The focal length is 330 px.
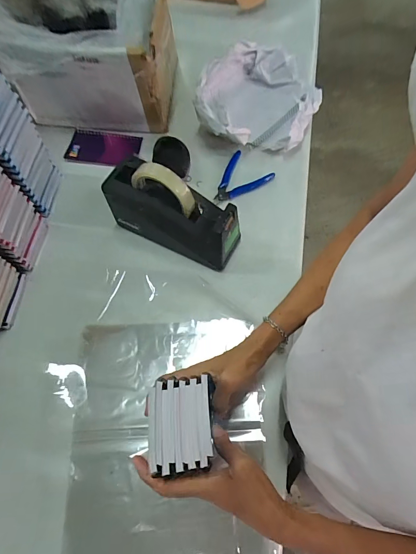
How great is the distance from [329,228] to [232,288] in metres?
1.25

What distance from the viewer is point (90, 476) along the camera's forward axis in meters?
0.42

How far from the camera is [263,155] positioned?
2.189 ft

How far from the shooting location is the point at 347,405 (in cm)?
25.8

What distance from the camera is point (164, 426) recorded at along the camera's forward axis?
0.32 m

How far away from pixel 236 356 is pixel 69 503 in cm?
29.1

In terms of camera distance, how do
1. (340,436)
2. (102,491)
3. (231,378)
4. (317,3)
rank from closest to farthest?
(340,436) < (231,378) < (102,491) < (317,3)

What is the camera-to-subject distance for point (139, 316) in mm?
524

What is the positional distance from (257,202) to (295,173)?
3.89 inches

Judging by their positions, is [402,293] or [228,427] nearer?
[402,293]

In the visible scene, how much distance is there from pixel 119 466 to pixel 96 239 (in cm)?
36.2

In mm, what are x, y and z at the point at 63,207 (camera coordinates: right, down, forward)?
(-254, -117, 641)

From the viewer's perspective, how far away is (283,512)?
0.969 ft

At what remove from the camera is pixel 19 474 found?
424 millimetres

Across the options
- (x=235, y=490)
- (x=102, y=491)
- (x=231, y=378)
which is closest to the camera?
(x=235, y=490)

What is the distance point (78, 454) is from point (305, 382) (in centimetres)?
33.0

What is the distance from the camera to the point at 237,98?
738 millimetres

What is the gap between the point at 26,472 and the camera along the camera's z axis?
0.42m

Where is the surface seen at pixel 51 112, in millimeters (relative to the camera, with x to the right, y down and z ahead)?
(-283, -292, 683)

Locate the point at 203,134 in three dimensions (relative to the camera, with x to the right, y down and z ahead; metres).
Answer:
(-0.005, -0.270, 0.701)

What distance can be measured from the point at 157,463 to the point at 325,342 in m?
0.20

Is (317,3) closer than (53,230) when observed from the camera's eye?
No

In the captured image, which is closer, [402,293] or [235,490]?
[402,293]
